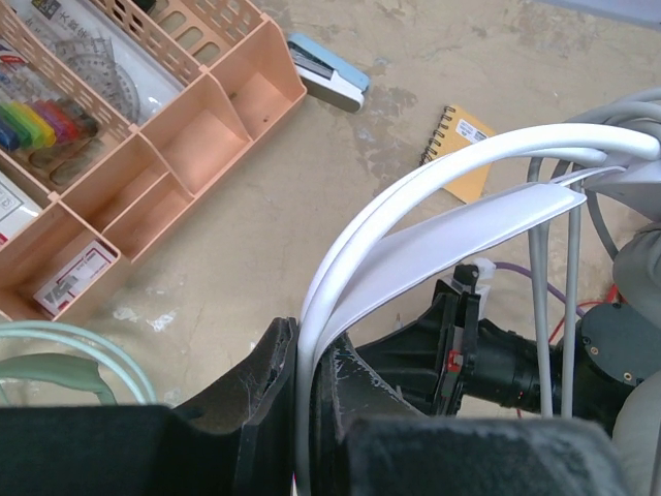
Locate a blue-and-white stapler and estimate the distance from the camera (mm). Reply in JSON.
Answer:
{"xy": [329, 75], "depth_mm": 490}

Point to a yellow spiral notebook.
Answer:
[461,145]

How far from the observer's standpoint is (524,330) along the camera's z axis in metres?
0.527

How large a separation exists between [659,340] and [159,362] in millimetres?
394

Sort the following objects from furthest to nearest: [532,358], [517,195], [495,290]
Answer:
1. [495,290]
2. [532,358]
3. [517,195]

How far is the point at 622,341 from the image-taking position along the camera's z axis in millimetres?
269

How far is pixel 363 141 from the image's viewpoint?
51.3 cm

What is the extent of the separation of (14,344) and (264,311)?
0.717 ft

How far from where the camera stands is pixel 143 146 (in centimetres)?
37.4

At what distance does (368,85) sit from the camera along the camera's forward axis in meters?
0.497

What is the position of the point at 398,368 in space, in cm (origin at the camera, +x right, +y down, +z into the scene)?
(5.3, 9.4, 34.4)

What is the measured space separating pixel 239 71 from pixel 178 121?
0.284 ft

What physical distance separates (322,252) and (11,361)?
28.1cm

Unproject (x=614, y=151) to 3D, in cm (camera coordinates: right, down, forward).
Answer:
(7.7, -2.6, 11.9)

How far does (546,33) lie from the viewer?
0.625 meters

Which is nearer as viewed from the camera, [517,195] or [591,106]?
[517,195]

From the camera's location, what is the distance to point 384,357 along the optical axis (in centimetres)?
35.6

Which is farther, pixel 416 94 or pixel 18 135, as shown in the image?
pixel 416 94

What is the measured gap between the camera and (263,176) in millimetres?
473
